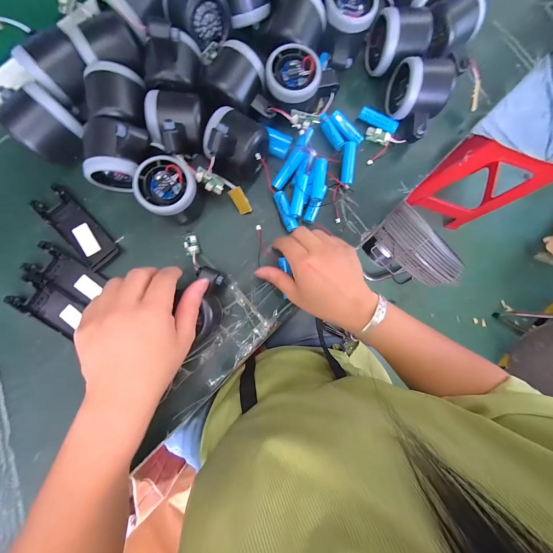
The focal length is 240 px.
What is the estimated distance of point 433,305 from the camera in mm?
1083

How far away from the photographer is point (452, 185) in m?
1.130

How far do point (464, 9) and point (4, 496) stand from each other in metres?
0.755

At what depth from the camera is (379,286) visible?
1.089 m

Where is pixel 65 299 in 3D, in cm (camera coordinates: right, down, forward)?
(-24.2, 2.6, 27.2)

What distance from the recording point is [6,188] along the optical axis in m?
0.269

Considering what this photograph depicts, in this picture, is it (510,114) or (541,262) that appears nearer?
(510,114)

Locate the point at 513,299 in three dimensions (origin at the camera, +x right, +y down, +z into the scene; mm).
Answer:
(1300, 127, 1299)

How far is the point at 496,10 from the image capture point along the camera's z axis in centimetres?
33.5

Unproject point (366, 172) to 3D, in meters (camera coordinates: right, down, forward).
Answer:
(0.116, -0.134, 0.307)

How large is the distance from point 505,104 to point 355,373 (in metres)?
0.671

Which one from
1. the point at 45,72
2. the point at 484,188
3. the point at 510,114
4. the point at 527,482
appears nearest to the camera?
the point at 527,482

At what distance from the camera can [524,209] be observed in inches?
43.65

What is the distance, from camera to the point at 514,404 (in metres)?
0.213

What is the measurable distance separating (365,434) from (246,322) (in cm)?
16.4

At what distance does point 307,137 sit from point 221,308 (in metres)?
0.231

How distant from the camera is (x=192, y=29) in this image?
0.825ft

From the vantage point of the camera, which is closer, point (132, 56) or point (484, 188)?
point (132, 56)

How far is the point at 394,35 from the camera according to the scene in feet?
0.856

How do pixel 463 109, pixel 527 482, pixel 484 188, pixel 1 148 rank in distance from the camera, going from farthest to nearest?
pixel 484 188 → pixel 463 109 → pixel 1 148 → pixel 527 482

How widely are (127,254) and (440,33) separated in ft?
1.470

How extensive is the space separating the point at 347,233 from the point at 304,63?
19.1 cm

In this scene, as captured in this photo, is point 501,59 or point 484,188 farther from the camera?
point 484,188
